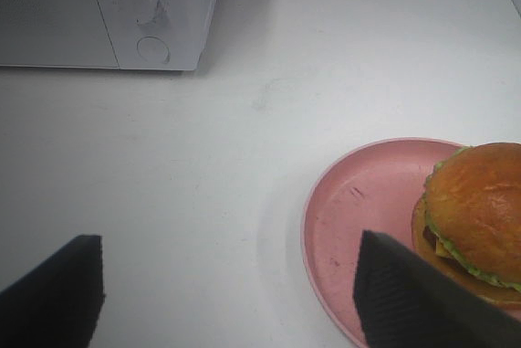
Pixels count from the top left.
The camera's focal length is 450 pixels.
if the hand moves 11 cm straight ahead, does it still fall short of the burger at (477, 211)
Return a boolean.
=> true
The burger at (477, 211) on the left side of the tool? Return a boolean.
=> false
